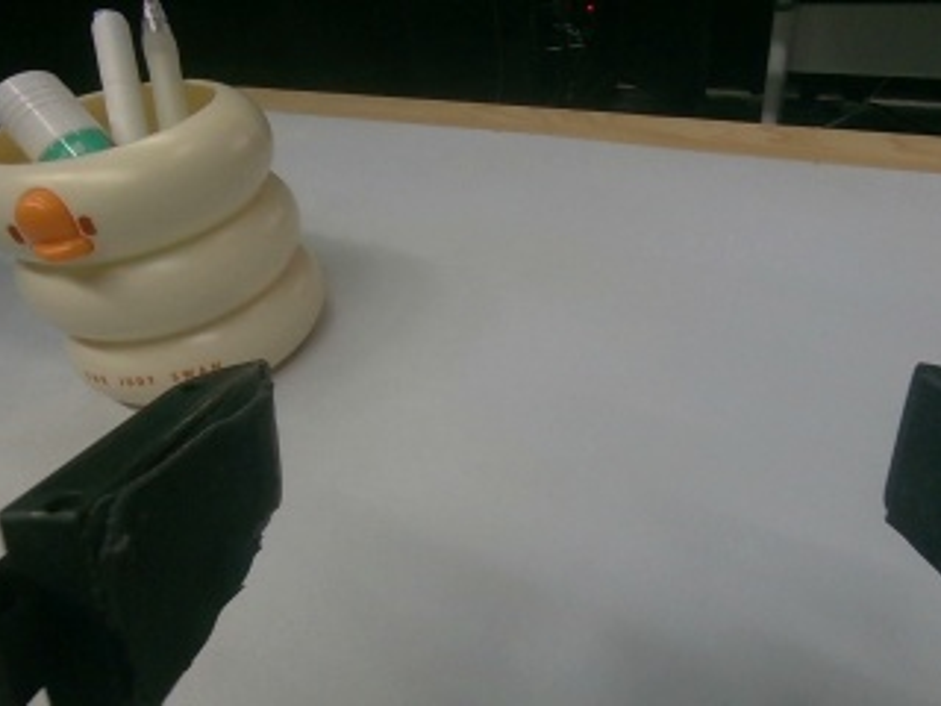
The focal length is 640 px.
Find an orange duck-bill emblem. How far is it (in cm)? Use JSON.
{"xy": [51, 222], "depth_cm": 18.7}
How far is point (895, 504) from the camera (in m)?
0.083
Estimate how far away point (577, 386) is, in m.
0.233
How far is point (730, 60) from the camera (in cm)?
164.5
